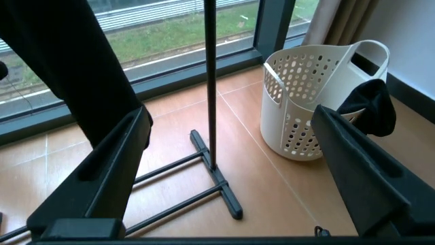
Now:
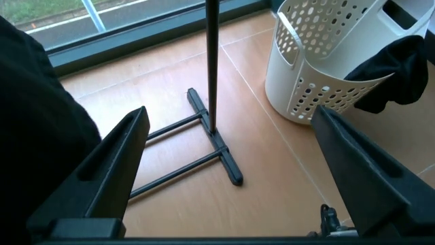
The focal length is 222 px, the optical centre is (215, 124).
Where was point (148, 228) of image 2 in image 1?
out of view
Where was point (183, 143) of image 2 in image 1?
[185, 178]
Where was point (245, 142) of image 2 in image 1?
[243, 178]
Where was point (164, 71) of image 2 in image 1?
[170, 116]
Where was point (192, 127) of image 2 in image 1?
[193, 165]
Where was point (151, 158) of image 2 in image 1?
[155, 193]
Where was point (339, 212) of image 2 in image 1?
hidden
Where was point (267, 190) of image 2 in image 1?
[266, 223]
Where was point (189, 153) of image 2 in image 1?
[191, 188]
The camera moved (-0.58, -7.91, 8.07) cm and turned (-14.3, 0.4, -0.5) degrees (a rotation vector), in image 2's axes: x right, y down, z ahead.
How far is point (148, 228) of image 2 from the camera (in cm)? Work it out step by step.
In image 1: out of view, so can't triangulate
Depth ≈ 70.8 cm
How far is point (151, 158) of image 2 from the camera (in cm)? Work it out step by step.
In image 1: (155, 193)
Lens distortion: small
Corrected for the turn = (155, 193) rotated by (14.3, -0.4, 0.5) degrees = (156, 135)
Shift in y = 135 - 158 = -23 px
Pixels from centre = 135 - 124 = 11 px
Depth = (focal length * move down - pixels from centre * move ahead) / shift = (222 * (-7.91) - 11 * 8.07) / (-23) = (-1756.02 - 88.77) / (-23) = -1844.79 / (-23) = 80.2 cm
